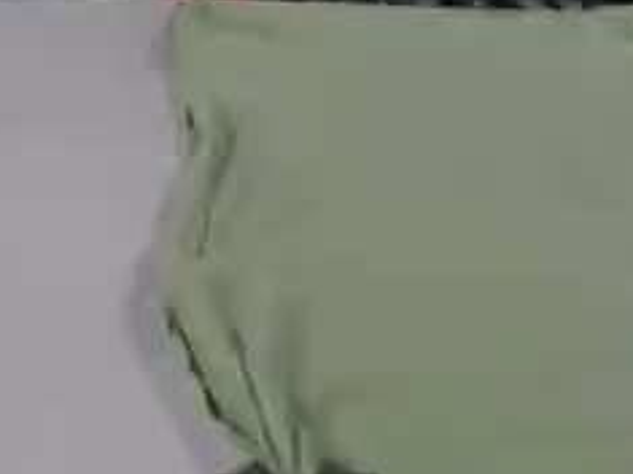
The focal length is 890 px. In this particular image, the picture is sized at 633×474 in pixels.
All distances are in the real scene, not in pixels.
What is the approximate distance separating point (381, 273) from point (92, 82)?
9.07 inches

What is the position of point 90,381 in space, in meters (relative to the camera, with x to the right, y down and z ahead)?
(-0.073, 0.046, 0.277)

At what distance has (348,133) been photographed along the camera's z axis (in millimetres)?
445

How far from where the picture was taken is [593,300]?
0.344 meters

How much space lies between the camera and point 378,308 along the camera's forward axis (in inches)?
12.80

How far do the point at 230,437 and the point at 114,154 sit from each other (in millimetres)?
191

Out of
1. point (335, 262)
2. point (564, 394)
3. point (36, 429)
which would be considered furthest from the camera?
point (335, 262)

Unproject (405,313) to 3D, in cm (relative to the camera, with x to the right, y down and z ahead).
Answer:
(3.1, 2.8, 32.4)

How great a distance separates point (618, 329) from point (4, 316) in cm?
21.9

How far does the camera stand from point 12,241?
34.1 centimetres

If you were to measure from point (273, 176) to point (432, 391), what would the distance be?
0.144m

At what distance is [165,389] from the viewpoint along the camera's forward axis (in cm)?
27.9

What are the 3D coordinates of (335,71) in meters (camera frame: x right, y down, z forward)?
(0.009, -0.094, 0.515)

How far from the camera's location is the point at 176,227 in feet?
1.161

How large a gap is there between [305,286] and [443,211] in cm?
8.7

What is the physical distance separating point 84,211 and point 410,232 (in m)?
0.135

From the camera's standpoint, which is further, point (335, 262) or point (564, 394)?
point (335, 262)

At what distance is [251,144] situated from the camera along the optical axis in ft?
1.390

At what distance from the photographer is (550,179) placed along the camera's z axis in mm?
423

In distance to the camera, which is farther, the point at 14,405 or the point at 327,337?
the point at 327,337

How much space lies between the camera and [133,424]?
26.4 centimetres

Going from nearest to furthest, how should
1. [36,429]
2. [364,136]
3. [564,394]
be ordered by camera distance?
[36,429], [564,394], [364,136]
